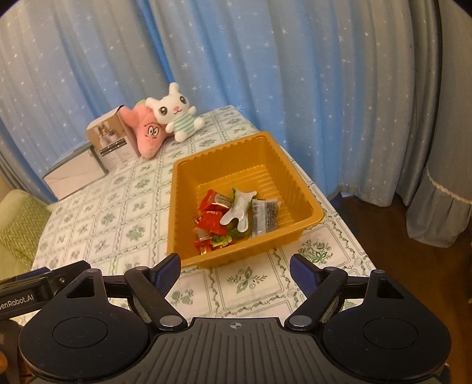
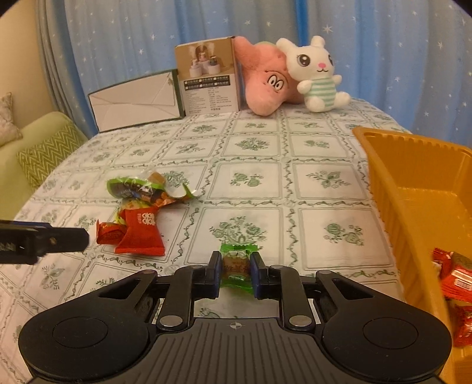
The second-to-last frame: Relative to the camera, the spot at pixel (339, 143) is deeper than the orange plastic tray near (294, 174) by twenty-seven inches.
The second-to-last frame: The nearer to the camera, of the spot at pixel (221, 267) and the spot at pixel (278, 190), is the spot at pixel (221, 267).
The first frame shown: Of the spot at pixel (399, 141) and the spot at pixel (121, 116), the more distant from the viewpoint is the spot at pixel (399, 141).
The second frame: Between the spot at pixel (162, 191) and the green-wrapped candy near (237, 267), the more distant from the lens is the spot at pixel (162, 191).
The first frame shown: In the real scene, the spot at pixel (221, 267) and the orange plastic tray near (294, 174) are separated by seven inches, point to point.
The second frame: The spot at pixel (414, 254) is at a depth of four inches.
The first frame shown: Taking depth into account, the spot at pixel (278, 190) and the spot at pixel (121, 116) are twenty-two inches apart.
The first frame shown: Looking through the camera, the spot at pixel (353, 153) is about forty-two inches away.
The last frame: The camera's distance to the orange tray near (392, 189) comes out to five inches.
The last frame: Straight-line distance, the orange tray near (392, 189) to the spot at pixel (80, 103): sixty inches.
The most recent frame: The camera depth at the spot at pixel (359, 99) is twenty-two inches.
